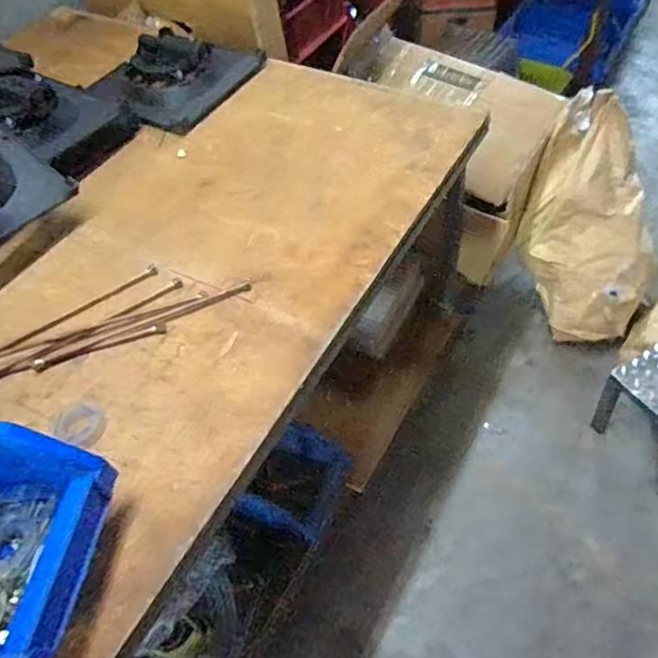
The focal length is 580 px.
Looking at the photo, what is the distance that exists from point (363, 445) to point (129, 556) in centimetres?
76.3

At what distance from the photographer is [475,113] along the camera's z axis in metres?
1.048

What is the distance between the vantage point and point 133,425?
2.473 ft

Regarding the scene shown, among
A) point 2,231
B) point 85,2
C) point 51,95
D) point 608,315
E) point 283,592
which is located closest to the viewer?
point 2,231

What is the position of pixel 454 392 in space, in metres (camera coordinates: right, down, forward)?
(0.333, 0.164, 1.530)

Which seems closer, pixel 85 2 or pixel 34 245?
pixel 34 245

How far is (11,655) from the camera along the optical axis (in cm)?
54.4

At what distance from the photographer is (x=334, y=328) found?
0.802 m

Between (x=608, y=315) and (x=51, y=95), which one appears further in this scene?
(x=608, y=315)

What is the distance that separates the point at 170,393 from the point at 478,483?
947 millimetres

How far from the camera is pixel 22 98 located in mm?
972

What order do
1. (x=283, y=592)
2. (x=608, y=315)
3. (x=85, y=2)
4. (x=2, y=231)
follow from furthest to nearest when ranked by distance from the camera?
(x=608, y=315) > (x=85, y=2) > (x=283, y=592) > (x=2, y=231)

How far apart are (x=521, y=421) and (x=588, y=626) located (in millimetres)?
466

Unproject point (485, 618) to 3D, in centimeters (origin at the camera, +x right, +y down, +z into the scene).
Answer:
(35.3, 64.4, 134.0)

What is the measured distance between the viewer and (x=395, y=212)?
928 mm

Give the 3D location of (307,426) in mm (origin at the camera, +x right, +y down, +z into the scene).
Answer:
(-45, 214, 1325)

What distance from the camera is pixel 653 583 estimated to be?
131.1 cm

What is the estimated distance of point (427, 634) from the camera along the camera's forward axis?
1333 mm

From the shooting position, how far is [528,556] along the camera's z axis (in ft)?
4.568

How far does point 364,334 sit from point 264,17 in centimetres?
72.3

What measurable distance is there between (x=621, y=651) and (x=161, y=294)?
120.5 centimetres

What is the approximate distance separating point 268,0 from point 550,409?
3.913 feet

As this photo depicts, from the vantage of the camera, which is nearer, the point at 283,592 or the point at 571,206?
the point at 283,592
